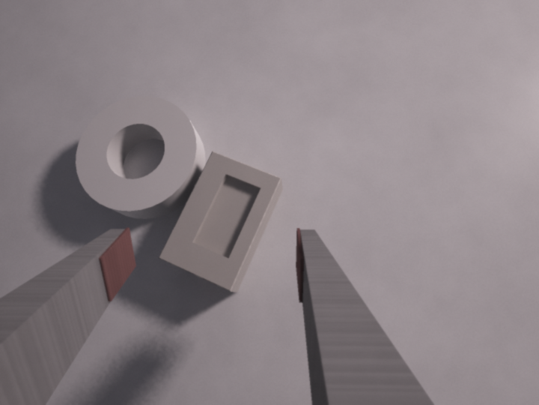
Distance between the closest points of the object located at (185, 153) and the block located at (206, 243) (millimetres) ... 6mm
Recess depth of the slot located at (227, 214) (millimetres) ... 3mm
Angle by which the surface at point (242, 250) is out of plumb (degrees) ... 90°
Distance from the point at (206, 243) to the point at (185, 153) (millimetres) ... 49mm
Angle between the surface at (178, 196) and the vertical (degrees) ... 0°
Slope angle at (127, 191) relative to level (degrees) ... 0°
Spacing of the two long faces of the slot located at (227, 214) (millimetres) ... 20mm
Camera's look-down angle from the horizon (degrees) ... 74°
